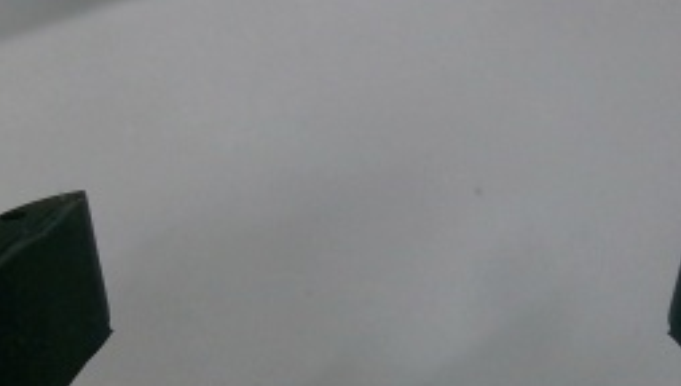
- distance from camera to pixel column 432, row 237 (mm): 164
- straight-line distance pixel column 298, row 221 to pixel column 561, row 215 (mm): 77
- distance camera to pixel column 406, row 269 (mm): 157
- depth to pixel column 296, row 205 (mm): 172
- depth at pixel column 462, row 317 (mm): 148
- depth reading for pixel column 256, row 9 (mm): 234
